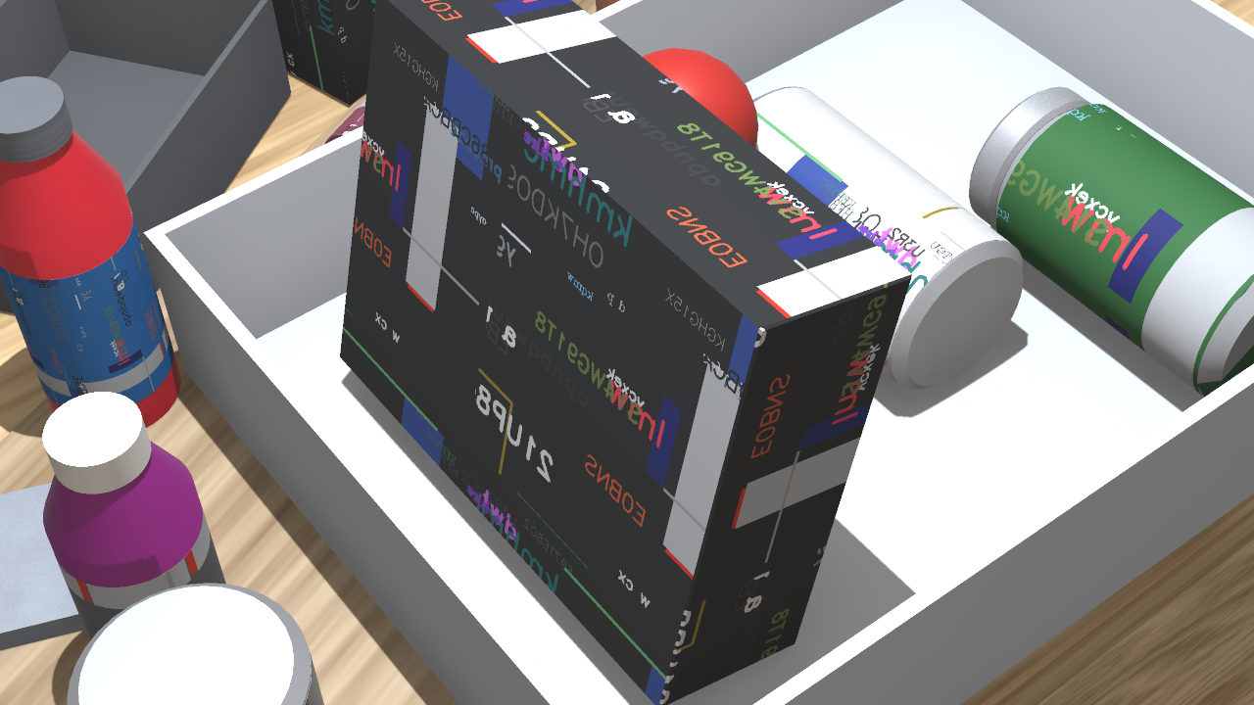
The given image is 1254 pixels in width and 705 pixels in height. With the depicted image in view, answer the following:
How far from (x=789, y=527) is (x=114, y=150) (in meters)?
0.394

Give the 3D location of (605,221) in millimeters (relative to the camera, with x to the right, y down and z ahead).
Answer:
(-6, -39, 590)

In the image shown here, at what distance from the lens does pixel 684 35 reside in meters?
0.836

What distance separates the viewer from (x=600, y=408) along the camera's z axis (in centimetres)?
62.1

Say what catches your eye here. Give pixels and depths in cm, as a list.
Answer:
- bottle (120,510): 60.4 cm

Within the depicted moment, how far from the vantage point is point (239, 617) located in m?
0.546

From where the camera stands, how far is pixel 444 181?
0.658m

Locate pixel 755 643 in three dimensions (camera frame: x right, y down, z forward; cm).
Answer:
(4.3, 9.7, 65.6)

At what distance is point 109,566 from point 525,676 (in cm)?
13.6

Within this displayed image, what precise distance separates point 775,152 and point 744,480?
0.666 ft

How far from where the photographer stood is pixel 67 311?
2.310 feet

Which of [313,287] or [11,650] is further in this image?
[313,287]

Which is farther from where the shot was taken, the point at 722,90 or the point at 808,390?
the point at 722,90

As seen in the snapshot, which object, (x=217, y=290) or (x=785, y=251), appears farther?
(x=217, y=290)

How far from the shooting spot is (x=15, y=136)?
0.658 metres

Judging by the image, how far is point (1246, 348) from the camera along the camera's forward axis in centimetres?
71.1

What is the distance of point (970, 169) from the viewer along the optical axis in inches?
32.91

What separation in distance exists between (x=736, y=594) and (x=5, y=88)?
0.987ft
